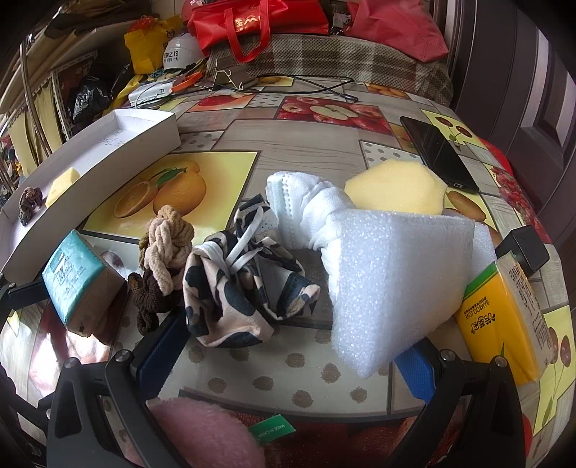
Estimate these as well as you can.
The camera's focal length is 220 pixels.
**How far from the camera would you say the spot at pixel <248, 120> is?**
Around 25.2 centimetres

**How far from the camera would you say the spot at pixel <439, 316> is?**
Around 7.7 centimetres

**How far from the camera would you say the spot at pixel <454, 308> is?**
Around 8.6 centimetres

